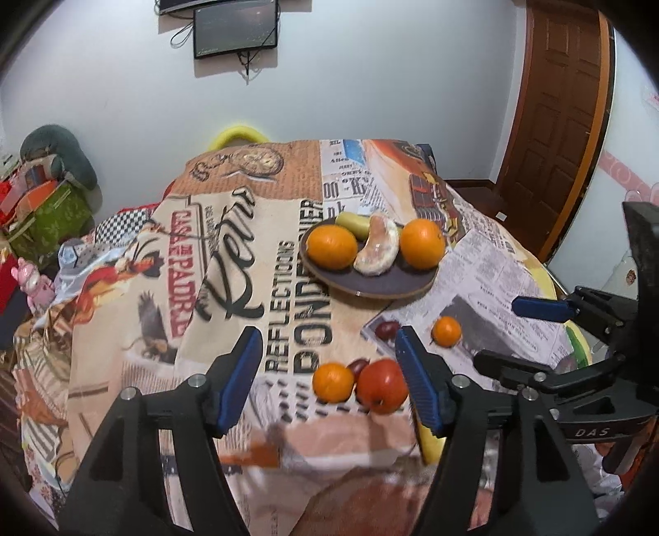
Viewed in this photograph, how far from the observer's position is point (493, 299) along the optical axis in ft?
1.008

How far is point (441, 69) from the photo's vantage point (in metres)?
1.149

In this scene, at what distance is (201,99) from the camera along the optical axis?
93.5 centimetres

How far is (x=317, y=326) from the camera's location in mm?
272

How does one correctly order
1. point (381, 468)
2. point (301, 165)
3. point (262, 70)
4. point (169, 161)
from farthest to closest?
point (169, 161) → point (262, 70) → point (301, 165) → point (381, 468)

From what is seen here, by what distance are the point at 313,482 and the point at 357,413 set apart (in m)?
0.077

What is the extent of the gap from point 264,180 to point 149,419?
0.503 metres

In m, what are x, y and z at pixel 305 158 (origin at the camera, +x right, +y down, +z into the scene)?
(-0.061, -0.264, 0.583)

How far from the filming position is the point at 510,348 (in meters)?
0.249

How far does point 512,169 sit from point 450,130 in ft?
2.457

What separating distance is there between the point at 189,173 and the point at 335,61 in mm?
1074

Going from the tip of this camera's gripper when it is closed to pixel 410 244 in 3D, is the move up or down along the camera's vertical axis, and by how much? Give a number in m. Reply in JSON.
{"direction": "up", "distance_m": 0.062}

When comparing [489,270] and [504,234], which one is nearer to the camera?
[489,270]

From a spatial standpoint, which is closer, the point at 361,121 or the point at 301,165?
the point at 301,165

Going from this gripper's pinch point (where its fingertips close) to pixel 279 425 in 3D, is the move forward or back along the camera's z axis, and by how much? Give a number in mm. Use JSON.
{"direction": "forward", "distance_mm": 59}

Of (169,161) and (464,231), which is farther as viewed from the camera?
(169,161)

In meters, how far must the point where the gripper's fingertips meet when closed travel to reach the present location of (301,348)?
0.138

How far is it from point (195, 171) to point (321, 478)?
1.898 feet

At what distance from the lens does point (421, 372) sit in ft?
0.261

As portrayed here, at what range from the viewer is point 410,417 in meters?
0.196

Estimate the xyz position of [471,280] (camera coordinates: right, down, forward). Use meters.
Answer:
(0.211, 0.023, 0.335)

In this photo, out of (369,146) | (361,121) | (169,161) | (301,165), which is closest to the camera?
(301,165)

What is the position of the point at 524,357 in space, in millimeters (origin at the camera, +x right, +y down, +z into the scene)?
(248, 117, 237)

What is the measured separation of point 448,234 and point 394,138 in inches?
51.08

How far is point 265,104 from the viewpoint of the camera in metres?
1.082

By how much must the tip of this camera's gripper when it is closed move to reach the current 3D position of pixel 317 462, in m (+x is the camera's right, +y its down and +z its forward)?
(-0.010, 0.128, 0.033)

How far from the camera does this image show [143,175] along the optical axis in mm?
1050
